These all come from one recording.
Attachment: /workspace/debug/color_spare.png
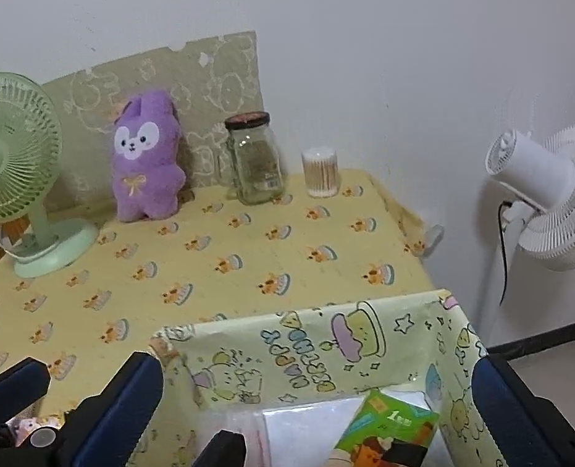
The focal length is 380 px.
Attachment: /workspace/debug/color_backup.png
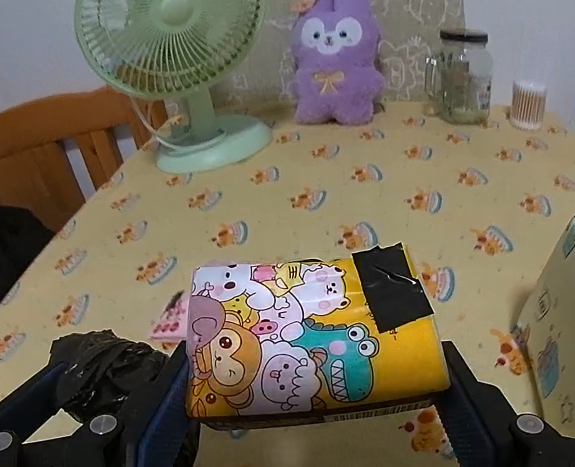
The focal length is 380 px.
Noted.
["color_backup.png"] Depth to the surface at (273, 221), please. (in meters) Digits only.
0.360
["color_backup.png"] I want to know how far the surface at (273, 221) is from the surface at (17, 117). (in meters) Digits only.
0.778
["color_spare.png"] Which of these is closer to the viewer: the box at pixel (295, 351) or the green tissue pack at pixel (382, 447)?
green tissue pack
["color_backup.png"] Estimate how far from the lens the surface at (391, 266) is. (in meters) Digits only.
0.114
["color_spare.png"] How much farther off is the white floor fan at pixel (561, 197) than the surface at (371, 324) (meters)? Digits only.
0.305
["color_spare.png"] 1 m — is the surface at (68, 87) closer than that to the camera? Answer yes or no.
yes
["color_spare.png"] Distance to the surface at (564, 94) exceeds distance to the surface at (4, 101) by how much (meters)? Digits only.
0.259
